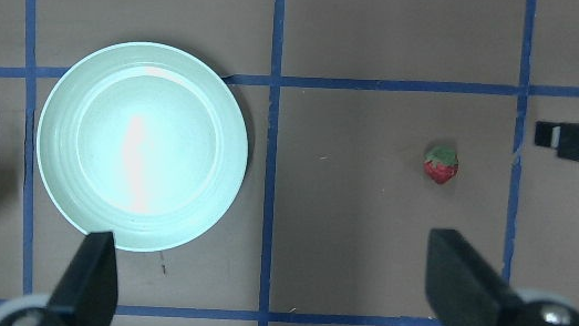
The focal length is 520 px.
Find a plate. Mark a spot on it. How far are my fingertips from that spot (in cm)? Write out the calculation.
Where the fingertips would meet: at (270, 241), depth ≈ 15.9 cm
Plate: at (142, 145), depth ≈ 50.6 cm
Forward = object depth - fingertip depth = 50.6 - 15.9 = 34.7 cm
Right of the fingertips ≈ -10.1 cm
Down from the fingertips ≈ -0.9 cm
Total distance = sqrt(forward^2 + right^2 + down^2) = sqrt(34.7^2 + (-10.1)^2 + (-0.9)^2) = 36.2 cm
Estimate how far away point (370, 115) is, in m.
0.506
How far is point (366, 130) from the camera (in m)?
0.507
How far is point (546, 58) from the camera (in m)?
0.498
